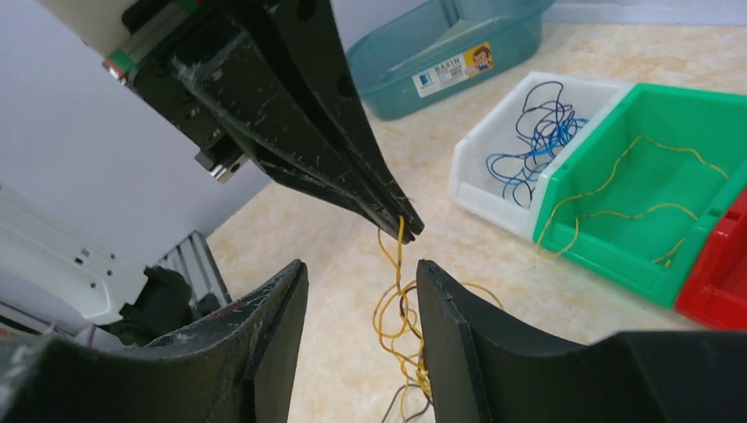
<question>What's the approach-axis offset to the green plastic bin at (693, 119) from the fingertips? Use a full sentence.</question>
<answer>The forward offset of the green plastic bin at (693, 119) from the gripper's fingertips along the approach axis is 20.3 cm.</answer>
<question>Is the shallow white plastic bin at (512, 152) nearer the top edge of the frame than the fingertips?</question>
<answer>Yes.</answer>
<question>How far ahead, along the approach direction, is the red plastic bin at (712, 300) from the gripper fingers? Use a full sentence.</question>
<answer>The forward distance from the fingertips along the gripper's pointing direction to the red plastic bin at (712, 300) is 4.1 cm.</answer>
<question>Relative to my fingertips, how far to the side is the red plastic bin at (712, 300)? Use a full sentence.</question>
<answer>Taken left-right from the claw, the red plastic bin at (712, 300) is located 23.6 cm to the right.</answer>
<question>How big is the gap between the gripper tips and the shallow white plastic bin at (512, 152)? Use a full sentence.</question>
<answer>The gap from the gripper tips to the shallow white plastic bin at (512, 152) is around 36.7 cm.</answer>
